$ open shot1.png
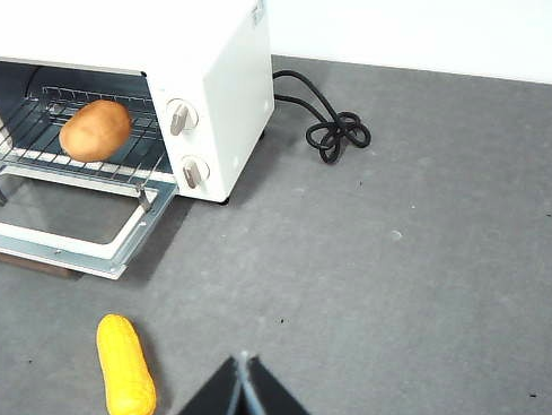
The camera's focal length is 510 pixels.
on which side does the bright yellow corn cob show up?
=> left
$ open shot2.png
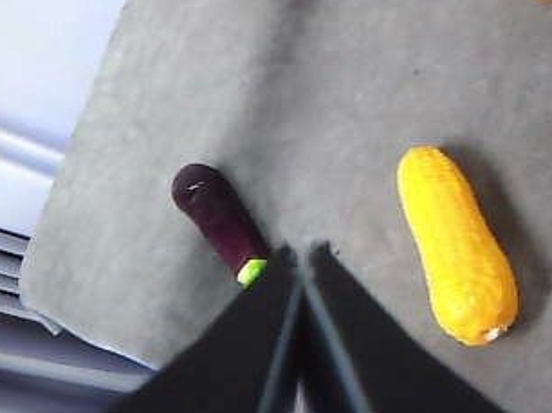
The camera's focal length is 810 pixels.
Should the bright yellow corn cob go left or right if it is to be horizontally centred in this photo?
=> left
